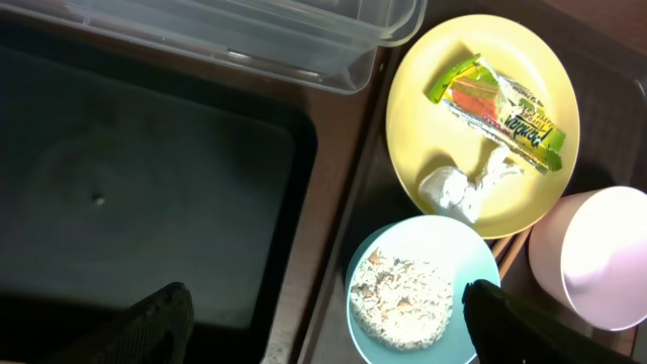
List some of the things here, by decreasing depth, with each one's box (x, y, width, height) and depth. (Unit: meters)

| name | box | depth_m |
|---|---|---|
| black tray | [299, 0, 348, 364] | 0.323 |
| pink cup | [529, 187, 118, 144] | 0.316 |
| wooden chopsticks | [492, 226, 40, 53] | 0.298 |
| green snack wrapper | [428, 55, 137, 119] | 0.287 |
| yellow plate | [386, 15, 193, 224] | 0.276 |
| crumpled white tissue | [419, 146, 104, 77] | 0.252 |
| light blue bowl | [346, 215, 154, 149] | 0.251 |
| black tray | [0, 20, 316, 343] | 0.228 |
| clear plastic container | [0, 0, 427, 93] | 0.201 |

